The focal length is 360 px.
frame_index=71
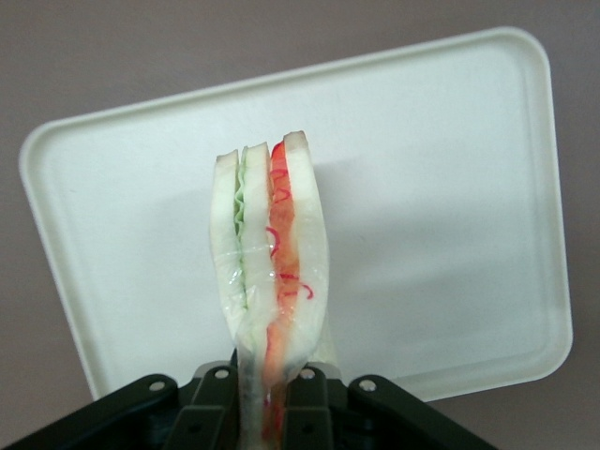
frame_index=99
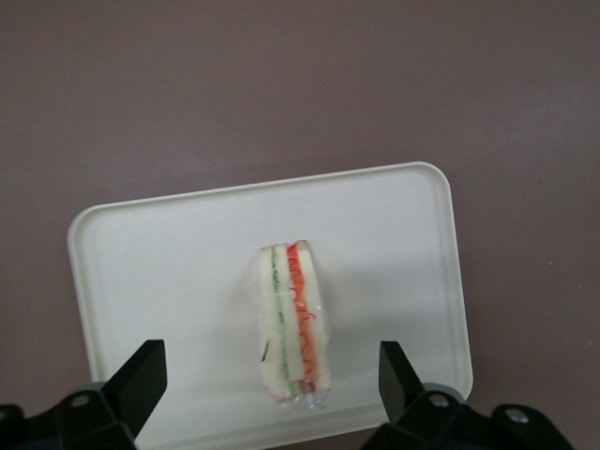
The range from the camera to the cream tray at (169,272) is 14.0 in.
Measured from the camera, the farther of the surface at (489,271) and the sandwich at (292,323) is the surface at (489,271).
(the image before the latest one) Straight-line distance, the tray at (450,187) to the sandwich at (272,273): 7.4 in.
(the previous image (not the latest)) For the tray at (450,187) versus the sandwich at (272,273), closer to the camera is the sandwich.
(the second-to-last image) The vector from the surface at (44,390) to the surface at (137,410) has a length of 10.7 in.
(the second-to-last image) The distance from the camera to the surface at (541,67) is 10.3 in.
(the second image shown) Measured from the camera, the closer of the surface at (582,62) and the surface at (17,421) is the surface at (17,421).
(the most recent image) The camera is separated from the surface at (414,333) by 15.0 in.
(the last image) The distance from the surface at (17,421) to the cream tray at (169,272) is 10.3 in.
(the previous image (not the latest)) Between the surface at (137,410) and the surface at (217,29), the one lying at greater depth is the surface at (217,29).
